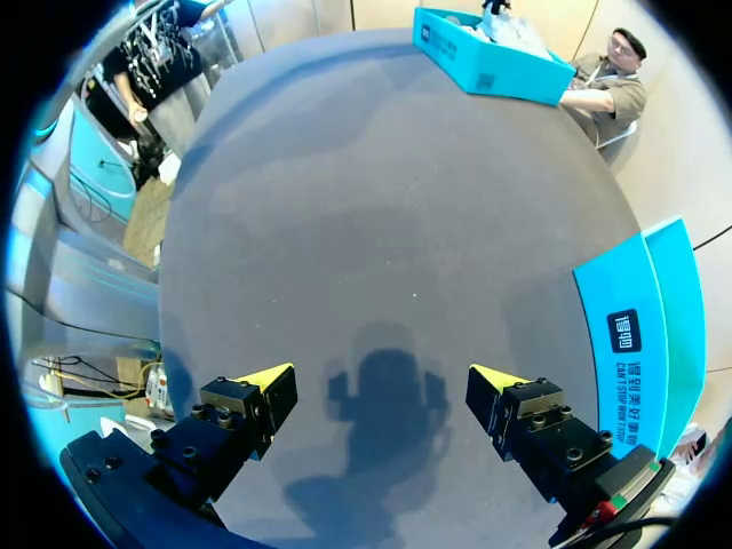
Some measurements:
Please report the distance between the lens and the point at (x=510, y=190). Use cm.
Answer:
30.8
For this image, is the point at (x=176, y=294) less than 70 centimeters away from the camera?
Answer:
Yep.
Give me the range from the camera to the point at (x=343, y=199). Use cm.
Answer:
30.3
